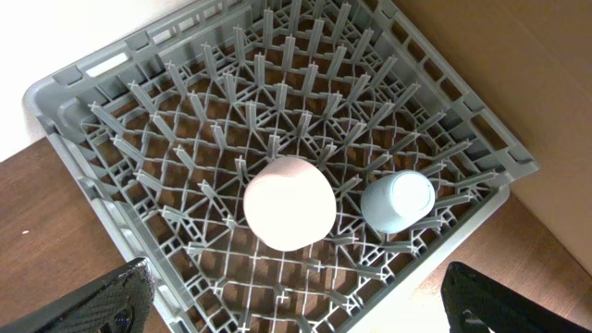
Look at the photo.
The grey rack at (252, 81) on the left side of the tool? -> yep
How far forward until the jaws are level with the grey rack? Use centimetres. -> roughly 43.2 centimeters
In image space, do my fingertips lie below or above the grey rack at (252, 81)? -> below
